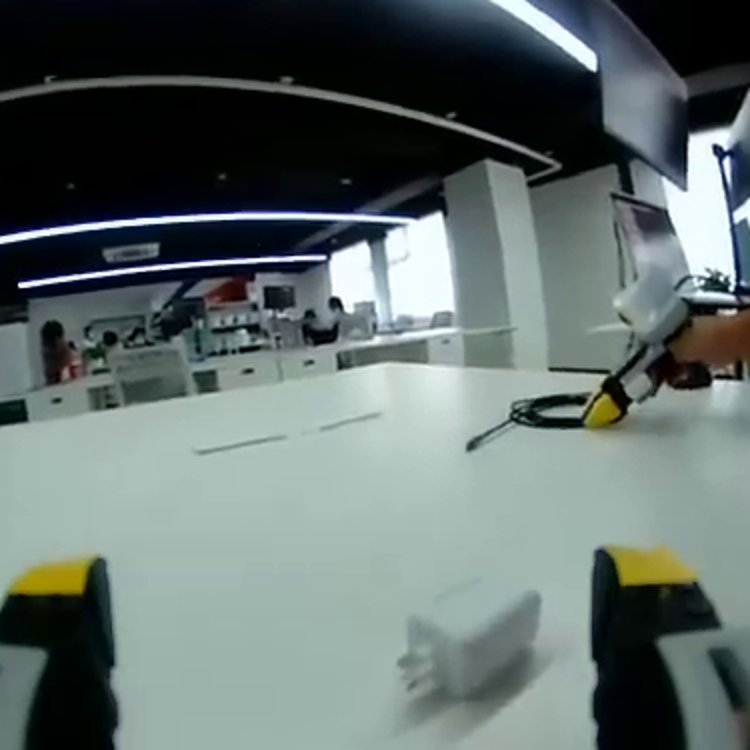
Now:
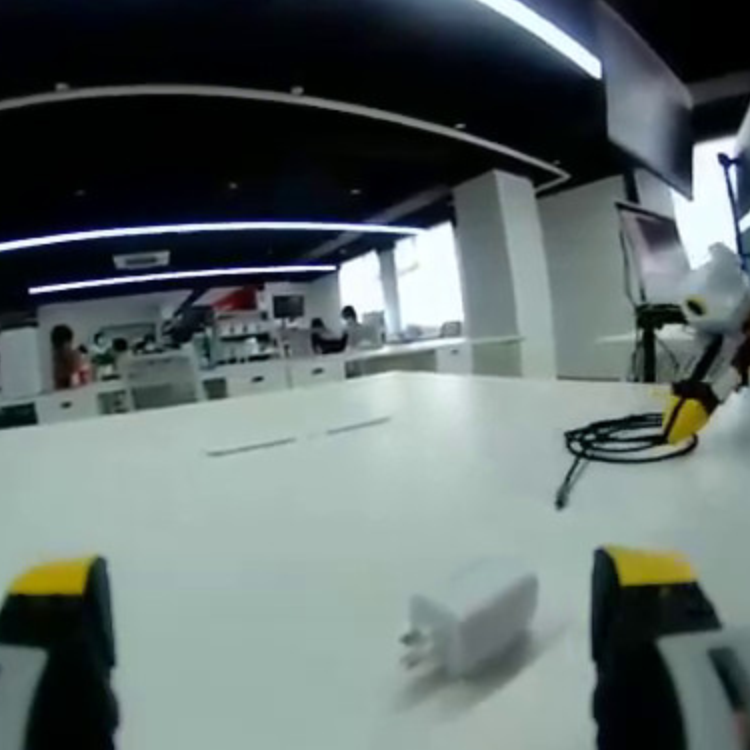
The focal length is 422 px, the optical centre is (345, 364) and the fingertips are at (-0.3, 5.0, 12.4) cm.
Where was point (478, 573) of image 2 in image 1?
[479, 589]
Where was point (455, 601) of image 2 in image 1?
[454, 622]
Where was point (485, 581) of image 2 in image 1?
[485, 598]
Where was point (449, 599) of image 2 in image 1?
[448, 619]
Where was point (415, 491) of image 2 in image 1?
[409, 491]
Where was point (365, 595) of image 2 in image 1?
[359, 605]
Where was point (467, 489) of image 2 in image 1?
[462, 489]
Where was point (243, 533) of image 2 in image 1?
[233, 539]
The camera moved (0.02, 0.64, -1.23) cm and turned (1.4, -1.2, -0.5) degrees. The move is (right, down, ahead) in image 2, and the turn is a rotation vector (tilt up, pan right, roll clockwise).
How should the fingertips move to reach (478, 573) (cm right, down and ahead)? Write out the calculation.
Same point in image 1: (479, 589)
Lens distortion: too large to triangulate
Depth by eye ≈ 15.2 cm
Right of the camera ≈ 5.5 cm
Down from the camera ≈ 8.6 cm
Offset = (right, down, depth) − fingertips = (5.5, 8.6, 15.2) − (-0.3, 5.0, 12.4) = (5.8, 3.6, 2.8) cm
If I closed now, would that point be between the fingertips? no
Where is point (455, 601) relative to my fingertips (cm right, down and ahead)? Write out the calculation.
Same point in image 1: (454, 622)
Lens distortion: too large to triangulate
Depth by eye ≈ 13.6 cm
Right of the camera ≈ 4.1 cm
Down from the camera ≈ 8.8 cm
Offset = (right, down, depth) − fingertips = (4.1, 8.8, 13.6) − (-0.3, 5.0, 12.4) = (4.4, 3.8, 1.2) cm
If I closed now, would that point be between the fingertips? no
